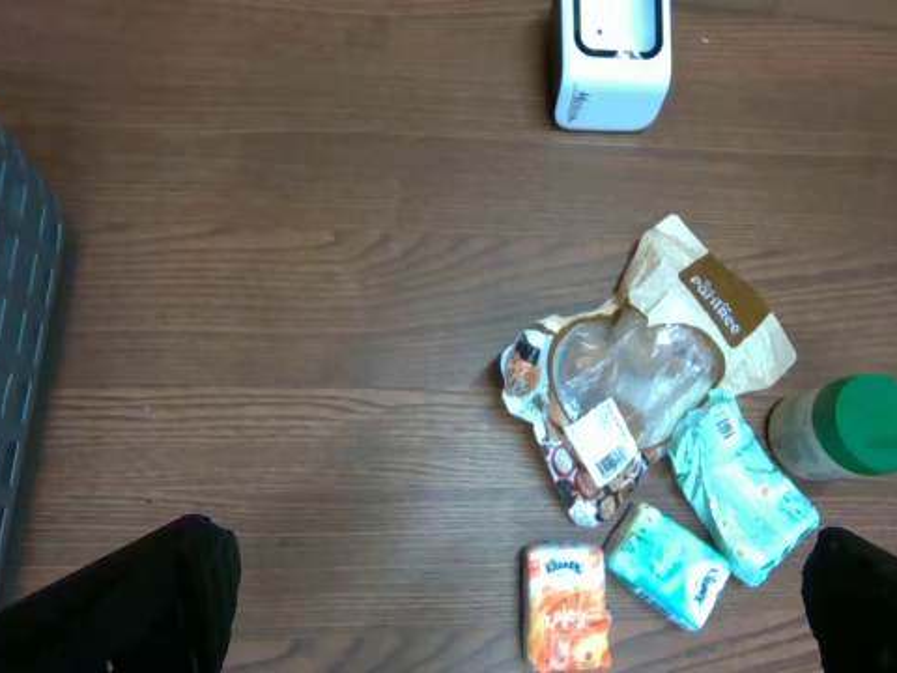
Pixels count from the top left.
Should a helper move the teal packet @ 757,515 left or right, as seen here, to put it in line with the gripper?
left
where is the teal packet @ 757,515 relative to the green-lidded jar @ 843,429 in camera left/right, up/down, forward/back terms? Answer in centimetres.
left by 4.2, down by 6.5, forward by 3.4
